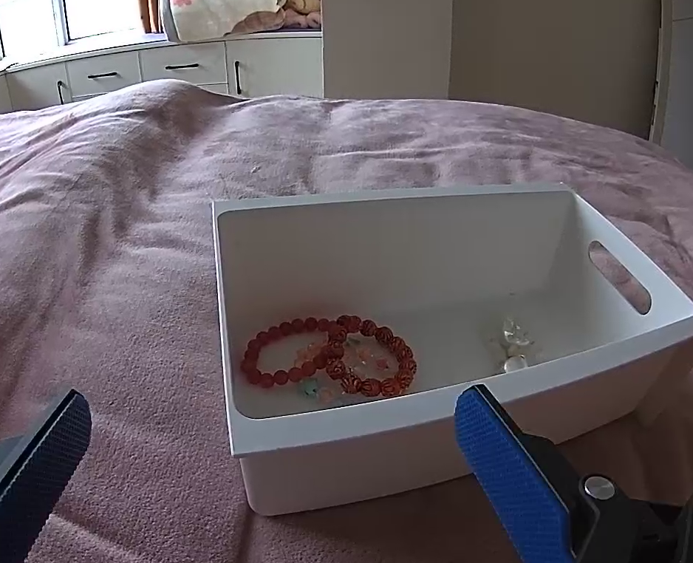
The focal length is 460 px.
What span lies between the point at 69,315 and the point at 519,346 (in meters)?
0.354

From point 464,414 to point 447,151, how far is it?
0.568 metres

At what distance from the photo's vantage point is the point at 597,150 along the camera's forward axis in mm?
671

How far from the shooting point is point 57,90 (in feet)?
5.058

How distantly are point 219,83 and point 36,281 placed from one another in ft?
4.871

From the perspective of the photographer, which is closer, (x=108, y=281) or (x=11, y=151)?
(x=108, y=281)

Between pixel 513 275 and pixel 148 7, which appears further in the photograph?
pixel 148 7

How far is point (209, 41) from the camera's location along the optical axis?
4.842 feet

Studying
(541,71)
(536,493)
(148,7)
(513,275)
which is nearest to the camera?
(536,493)

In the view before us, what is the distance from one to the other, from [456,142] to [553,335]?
387mm

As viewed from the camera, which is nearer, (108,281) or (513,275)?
(108,281)

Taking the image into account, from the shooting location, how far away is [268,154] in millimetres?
568

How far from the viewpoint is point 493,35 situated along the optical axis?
4.049 feet

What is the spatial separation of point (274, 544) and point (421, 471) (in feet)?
0.280

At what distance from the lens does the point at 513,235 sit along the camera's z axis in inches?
13.94

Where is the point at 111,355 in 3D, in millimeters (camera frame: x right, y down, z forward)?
(-160, 53, 279)

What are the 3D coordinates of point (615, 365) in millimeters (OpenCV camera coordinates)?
(134, 41, 193)

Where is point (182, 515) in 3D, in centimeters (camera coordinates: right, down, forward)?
(-8.3, 12.6, 20.8)

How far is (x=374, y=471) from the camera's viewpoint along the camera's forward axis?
20.5cm

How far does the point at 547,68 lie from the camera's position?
129.1 cm

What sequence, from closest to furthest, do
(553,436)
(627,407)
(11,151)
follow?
(553,436) < (627,407) < (11,151)

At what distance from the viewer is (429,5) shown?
1130mm

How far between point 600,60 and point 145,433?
166.8 centimetres
